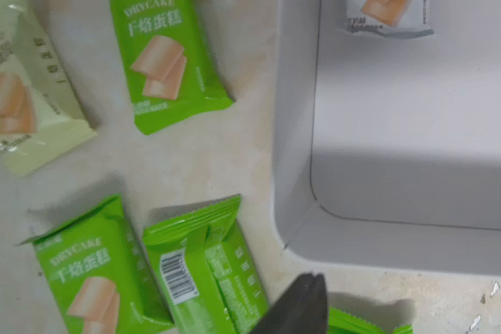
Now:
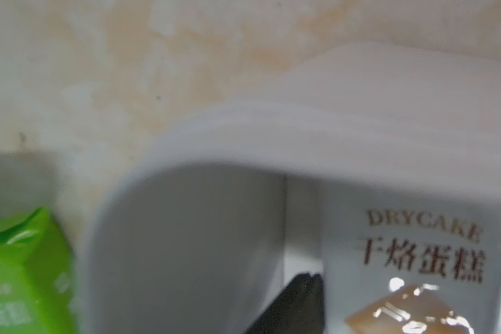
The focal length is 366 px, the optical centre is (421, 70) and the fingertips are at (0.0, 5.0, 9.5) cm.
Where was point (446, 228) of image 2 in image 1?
out of view
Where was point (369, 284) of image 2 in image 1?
out of view
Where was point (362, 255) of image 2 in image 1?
out of view
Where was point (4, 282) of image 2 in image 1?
out of view
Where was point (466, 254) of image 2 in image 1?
out of view
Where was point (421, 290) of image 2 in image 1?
out of view
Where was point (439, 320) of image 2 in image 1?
out of view
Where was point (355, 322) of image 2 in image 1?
out of view
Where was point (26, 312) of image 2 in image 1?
[179, 16]
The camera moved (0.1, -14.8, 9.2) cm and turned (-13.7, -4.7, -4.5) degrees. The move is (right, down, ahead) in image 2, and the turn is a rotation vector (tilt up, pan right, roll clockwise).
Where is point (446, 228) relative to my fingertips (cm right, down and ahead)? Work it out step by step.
Same point in image 1: out of view, so can't triangulate
Depth: about 7.8 cm
Right of the camera: about 0.5 cm
Down from the camera: about 3.2 cm
From the fingertips = (right, down, depth) - fingertips = (0.5, 3.2, 7.8) - (0.0, 5.0, 9.5) = (0.5, -1.8, -1.7) cm
Between the fingers? no
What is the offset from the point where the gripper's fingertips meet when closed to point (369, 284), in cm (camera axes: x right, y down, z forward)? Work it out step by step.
Same point in image 1: out of view, so can't triangulate
Depth: about 8.1 cm
Right of the camera: about -1.2 cm
Down from the camera: about 4.4 cm
From the fingertips = (right, down, depth) - fingertips = (-1.2, 4.4, 8.1) - (0.0, 5.0, 9.5) = (-1.2, -0.6, -1.4) cm
Between the fingers? maybe
